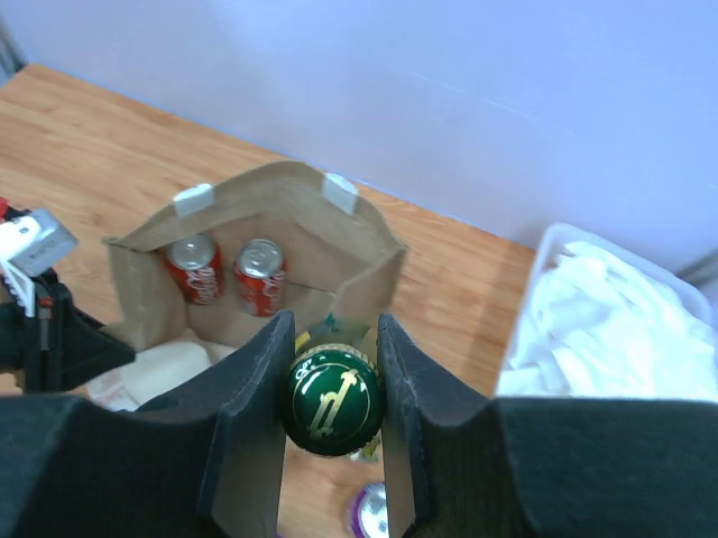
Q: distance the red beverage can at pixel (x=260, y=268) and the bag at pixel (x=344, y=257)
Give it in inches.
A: That's roughly 4.0 in.
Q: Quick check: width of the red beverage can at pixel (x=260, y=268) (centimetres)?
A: 5.7 cm or so.
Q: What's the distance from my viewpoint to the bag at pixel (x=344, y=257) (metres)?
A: Roughly 0.529 m.
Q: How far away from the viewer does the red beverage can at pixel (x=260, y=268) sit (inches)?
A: The depth is 20.6 in.
